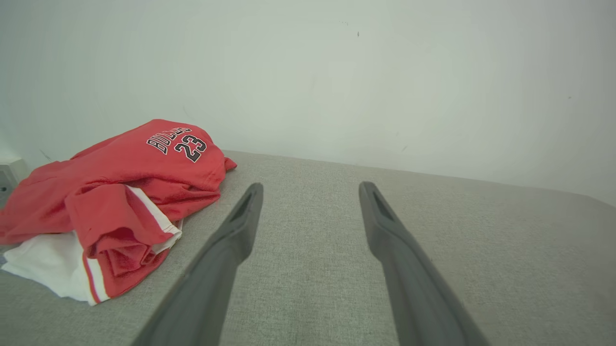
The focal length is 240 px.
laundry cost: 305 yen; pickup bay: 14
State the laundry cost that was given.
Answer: 305 yen
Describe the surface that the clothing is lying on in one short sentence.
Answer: It is lying on a flat, grey surface next to a plain, pale wall.
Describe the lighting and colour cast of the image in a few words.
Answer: Soft, even light, slightly greenish
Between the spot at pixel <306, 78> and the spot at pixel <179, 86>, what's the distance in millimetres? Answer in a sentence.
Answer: The distance from the spot at pixel <306, 78> to the spot at pixel <179, 86> is 320 millimeters.
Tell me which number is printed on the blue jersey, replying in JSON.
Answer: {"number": "23", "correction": "The jersey is red, not blue."}
